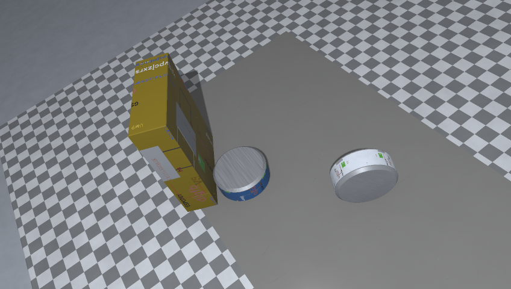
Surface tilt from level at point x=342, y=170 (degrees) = 40
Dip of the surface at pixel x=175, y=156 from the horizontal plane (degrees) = 90
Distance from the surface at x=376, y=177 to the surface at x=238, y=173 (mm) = 203
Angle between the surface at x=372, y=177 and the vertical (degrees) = 0
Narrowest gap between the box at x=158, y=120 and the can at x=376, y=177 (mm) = 178
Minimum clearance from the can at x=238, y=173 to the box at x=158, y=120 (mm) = 5
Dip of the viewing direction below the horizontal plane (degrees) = 50
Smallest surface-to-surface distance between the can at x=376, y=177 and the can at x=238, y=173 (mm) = 100
